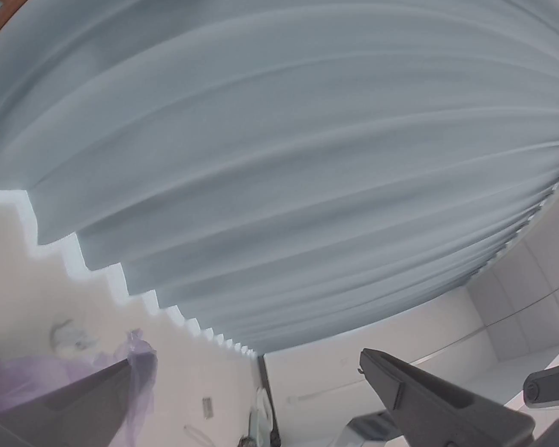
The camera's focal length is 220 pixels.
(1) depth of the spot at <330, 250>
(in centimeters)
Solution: about 83.2 cm
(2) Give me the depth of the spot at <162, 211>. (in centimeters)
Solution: about 50.7 cm
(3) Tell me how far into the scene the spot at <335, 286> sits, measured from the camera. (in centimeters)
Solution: about 107.2 cm
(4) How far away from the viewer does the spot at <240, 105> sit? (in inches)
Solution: about 14.9 in
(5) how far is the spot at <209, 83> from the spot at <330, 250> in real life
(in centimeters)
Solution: about 67.3 cm
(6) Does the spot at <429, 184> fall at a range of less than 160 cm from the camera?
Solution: yes
